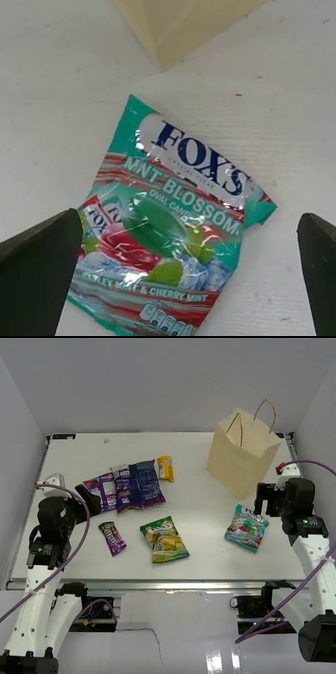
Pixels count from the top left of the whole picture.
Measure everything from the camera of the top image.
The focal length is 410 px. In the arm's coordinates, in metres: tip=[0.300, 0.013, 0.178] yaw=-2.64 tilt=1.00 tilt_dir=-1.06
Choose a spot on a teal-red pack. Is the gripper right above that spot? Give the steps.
Teal-red pack: at (170, 228)
Spot straight below the gripper: (198, 223)
Offset right in the picture ≈ -0.019 m
Offset up in the picture ≈ -0.004 m
Picture right, in the arm's axes = (cos(yaw), sin(yaw)) = (cos(-2.64), sin(-2.64)) = (-0.877, -0.481)
Picture up, in the arm's axes = (-sin(yaw), cos(yaw)) = (0.481, -0.877)
Move = offset right * picture right + offset up * picture up = -0.019 * (-0.877, -0.481) + (-0.004) * (0.481, -0.877) = (0.015, 0.013) m
New position = tip + move = (0.300, 0.013) + (0.015, 0.013) = (0.315, 0.026) m
Distance to move = sqrt(0.015^2 + 0.013^2) = 0.01985 m
Lined up (within 0.02 m)? 0.01985 < 0.02, so yes
